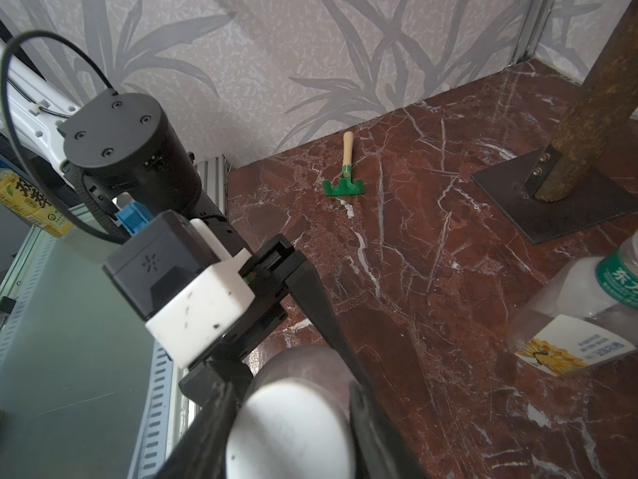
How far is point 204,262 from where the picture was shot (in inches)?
3.67

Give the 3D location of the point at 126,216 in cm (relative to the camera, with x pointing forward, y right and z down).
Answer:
(10.1, -7.8, -0.9)

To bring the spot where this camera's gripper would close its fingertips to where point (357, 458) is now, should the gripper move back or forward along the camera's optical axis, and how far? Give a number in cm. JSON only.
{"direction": "back", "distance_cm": 2.0}

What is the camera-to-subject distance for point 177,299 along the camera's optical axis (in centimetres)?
8.9

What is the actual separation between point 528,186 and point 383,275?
24.4cm

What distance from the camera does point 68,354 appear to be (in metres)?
0.442

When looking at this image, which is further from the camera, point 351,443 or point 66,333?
point 66,333

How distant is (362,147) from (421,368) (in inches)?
15.98

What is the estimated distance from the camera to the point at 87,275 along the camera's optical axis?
53.9 centimetres

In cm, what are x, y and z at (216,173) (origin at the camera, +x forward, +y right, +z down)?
(64.2, -25.6, -15.3)

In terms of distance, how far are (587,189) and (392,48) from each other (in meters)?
0.422

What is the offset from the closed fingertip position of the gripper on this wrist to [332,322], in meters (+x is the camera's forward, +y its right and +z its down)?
(0.069, 0.017, -0.005)

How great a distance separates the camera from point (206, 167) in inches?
26.24

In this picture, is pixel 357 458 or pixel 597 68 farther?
pixel 597 68

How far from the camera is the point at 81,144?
134mm

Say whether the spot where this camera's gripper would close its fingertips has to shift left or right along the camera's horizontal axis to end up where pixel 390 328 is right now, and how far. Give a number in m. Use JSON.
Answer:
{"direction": "right", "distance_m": 0.104}

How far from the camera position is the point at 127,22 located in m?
0.454

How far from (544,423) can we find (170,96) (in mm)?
769

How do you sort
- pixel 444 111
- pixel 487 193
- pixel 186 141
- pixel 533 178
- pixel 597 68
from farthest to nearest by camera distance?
pixel 186 141, pixel 444 111, pixel 487 193, pixel 533 178, pixel 597 68

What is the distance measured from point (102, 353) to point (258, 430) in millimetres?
528

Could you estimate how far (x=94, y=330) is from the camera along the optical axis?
1.506 feet

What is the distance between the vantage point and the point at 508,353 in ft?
1.115

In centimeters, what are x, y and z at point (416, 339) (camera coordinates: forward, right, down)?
(36.4, 12.3, 12.1)

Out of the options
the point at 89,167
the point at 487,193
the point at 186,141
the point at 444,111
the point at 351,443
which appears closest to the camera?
the point at 351,443

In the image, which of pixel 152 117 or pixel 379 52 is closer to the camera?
pixel 152 117

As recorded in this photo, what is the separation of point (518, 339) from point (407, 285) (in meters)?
0.131

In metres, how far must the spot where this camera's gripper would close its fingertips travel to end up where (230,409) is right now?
0.021
